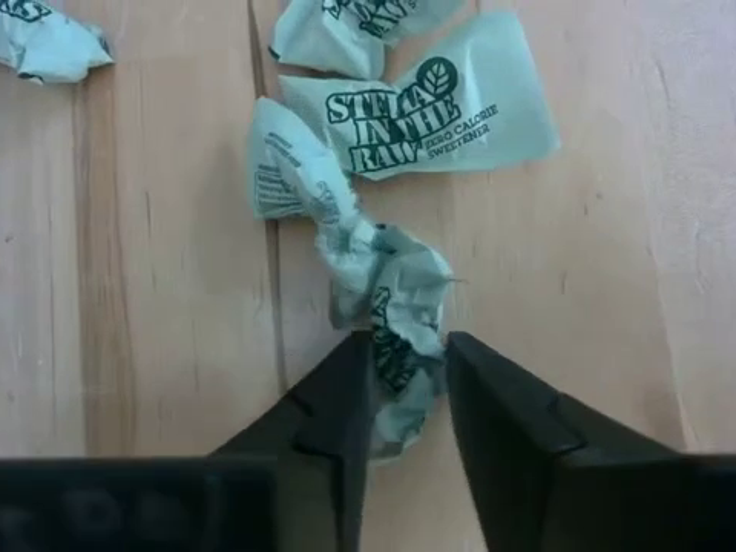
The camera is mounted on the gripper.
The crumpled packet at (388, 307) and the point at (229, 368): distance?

About 39mm.

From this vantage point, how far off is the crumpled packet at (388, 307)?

Its depth is about 98mm.

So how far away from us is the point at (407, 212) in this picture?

It's 113mm away.

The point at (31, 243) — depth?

I'd say 113mm.

